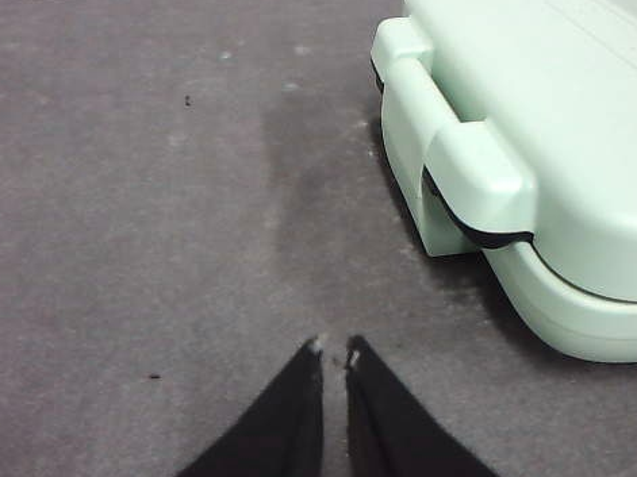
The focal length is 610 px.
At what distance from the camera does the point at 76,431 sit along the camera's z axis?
0.773 ft

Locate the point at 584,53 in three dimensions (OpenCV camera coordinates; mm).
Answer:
(121, -84, 273)

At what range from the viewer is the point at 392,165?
0.34m

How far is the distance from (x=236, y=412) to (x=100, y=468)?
1.97 inches

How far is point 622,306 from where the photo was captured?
0.20 metres

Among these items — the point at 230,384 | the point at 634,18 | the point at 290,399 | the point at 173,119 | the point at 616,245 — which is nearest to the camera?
the point at 290,399

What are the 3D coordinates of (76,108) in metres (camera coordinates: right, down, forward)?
(-0.170, -0.092, 0.435)

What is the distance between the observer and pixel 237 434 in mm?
86

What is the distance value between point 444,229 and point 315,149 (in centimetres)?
13.0

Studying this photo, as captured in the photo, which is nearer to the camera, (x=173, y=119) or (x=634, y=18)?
(x=634, y=18)

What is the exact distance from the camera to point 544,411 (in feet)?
0.77

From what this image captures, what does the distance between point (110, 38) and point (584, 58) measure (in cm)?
41.5

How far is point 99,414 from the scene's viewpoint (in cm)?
24.1

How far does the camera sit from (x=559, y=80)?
0.25m

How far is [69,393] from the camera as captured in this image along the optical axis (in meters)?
0.25

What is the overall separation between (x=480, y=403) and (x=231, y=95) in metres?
0.30

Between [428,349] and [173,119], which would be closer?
[428,349]
